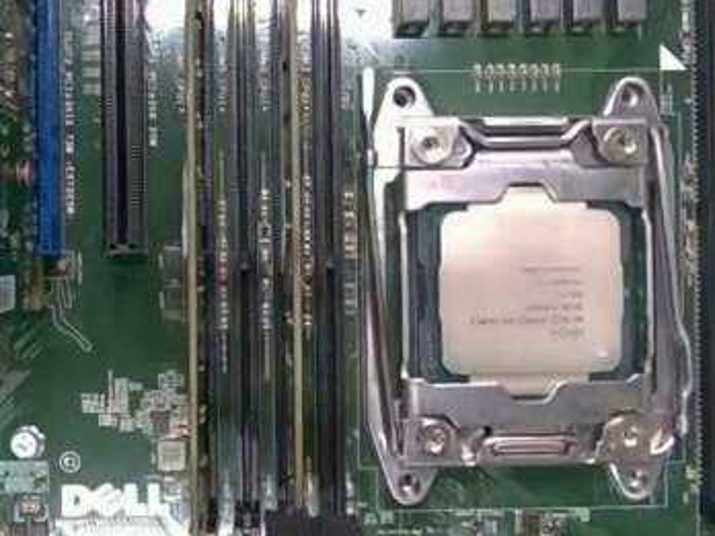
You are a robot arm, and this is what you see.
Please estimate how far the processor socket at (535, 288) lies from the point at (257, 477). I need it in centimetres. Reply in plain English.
As the crow flies, the processor socket at (535, 288) to the point at (257, 477) is 8 centimeters.
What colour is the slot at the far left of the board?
The slot at the far left is blue.
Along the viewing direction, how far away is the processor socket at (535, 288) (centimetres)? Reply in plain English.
The image puts the processor socket at (535, 288) at a depth of 20 centimeters.
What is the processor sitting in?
The processor is sitting in a socket with a metal retention frame around it.
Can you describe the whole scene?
This is a close view from above of a green Dell computer motherboard. A processor is held in a metal frame on the right, with tall memory slots running beside it, at least some of them holding modules. Expansion slots are at the upper left, and the Dell logo is printed at the lower left.
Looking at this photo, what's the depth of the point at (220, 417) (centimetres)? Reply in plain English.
The point at (220, 417) appears at a camera distance of 19 centimeters.
